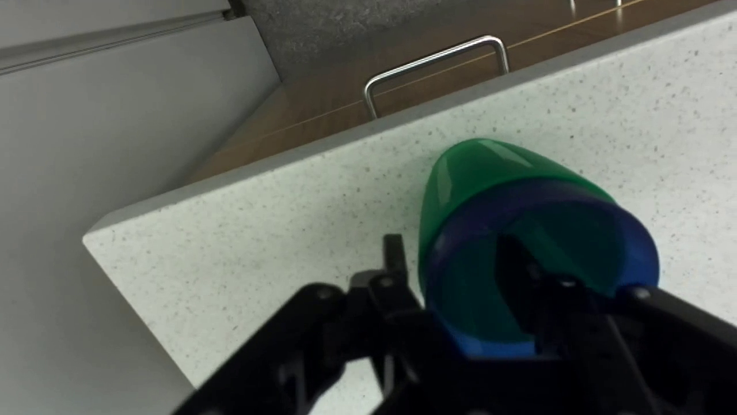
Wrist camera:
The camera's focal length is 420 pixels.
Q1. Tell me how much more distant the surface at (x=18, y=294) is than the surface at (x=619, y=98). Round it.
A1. 7 centimeters

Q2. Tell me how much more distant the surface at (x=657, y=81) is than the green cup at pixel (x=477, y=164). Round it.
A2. 3 centimeters

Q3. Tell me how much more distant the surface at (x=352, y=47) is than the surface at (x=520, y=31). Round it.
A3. 57 centimeters

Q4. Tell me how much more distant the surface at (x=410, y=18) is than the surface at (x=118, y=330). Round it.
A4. 67 centimeters

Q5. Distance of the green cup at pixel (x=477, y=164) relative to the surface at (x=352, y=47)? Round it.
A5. 91 centimeters

